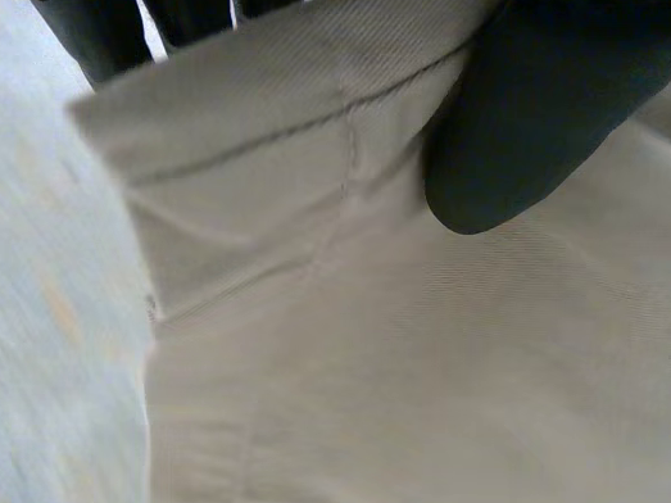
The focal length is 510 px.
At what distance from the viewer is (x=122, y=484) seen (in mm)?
506

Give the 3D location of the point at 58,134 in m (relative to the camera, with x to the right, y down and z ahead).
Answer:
(-0.313, -0.133, 0.567)

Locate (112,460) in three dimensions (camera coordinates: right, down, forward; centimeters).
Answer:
(-22.5, 21.0, 51.0)

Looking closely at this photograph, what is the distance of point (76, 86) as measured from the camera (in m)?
0.578

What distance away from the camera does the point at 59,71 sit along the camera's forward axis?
0.580 metres

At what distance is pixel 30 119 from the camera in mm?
568

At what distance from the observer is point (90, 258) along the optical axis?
547 mm

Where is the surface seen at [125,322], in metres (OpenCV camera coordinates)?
(-0.224, 0.076, 0.538)

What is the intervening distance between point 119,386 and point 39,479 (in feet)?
0.364

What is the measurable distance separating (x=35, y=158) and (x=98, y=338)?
8.46 inches

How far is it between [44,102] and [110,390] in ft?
1.098

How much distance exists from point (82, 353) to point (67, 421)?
0.224 ft

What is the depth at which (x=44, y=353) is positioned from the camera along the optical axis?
52.3 cm

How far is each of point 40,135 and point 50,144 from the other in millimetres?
16

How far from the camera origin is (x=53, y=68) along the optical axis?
22.86 inches

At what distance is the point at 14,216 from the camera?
21.55 inches

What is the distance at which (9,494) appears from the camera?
0.492 metres

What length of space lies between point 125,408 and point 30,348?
0.117 metres
